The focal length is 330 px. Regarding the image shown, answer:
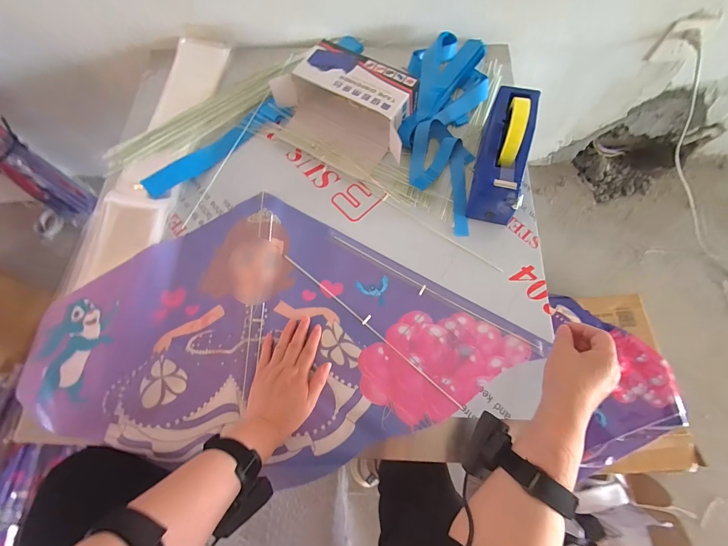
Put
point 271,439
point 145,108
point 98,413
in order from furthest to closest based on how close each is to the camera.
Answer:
point 145,108 > point 98,413 > point 271,439

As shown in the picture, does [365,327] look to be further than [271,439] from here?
Yes

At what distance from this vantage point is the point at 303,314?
1.692 feet

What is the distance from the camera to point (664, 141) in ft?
3.39

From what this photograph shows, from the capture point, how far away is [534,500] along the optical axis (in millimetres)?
315

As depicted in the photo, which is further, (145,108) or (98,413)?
(145,108)

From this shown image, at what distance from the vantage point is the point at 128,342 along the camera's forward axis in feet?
1.66

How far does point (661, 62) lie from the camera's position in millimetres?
748

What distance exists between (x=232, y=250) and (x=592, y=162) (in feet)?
3.72

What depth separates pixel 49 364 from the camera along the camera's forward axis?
0.49 m

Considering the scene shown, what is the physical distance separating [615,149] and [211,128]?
4.061ft

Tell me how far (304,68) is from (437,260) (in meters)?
0.42

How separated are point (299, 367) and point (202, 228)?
31.0 centimetres

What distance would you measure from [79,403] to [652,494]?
45.49 inches

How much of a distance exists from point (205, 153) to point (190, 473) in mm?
532

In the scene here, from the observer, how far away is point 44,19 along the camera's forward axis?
89.4 cm

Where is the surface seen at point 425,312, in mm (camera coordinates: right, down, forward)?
(95, 62, 509)

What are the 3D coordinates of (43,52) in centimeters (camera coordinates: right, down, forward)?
(-89.6, -61.6, 91.7)

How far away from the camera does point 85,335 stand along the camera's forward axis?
510mm

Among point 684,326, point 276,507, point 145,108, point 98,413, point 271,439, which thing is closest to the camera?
point 271,439

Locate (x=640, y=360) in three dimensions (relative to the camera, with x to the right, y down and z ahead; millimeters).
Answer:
(633, 201, 752)

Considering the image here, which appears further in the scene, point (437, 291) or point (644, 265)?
point (644, 265)

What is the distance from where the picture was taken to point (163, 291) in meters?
0.54
